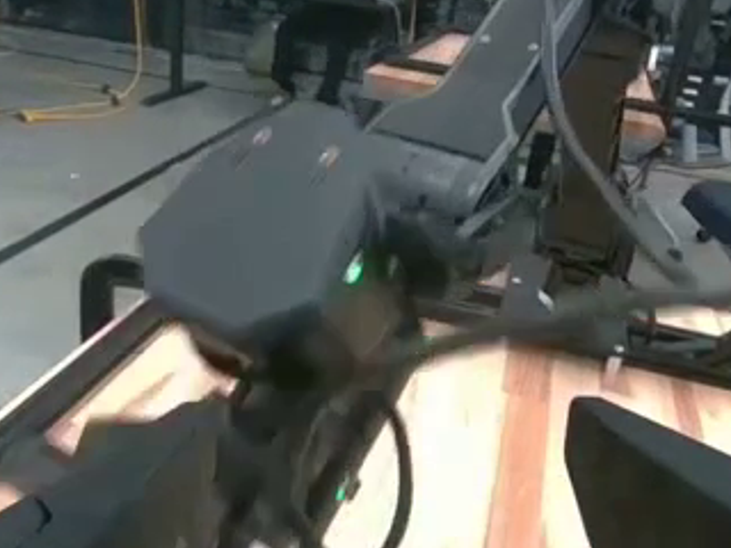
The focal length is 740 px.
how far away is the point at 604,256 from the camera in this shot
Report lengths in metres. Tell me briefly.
The depth of the point at 604,256 is 0.68 m.
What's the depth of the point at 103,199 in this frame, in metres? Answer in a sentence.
In this image, the depth of the point at 103,199 is roughly 3.20 m.
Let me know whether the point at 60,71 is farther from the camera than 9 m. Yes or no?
no
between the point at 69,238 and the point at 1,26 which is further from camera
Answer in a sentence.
Between the point at 69,238 and the point at 1,26, the greater distance from the camera belongs to the point at 1,26.
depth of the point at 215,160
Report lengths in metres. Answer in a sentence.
The point at 215,160 appears at a camera distance of 0.23 m.
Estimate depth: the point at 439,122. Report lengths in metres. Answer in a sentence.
The range from the camera to the point at 439,122 is 0.32 m.
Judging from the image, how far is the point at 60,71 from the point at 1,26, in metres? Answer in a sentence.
As the crow flies, the point at 60,71 to the point at 1,26 is 0.66 m.
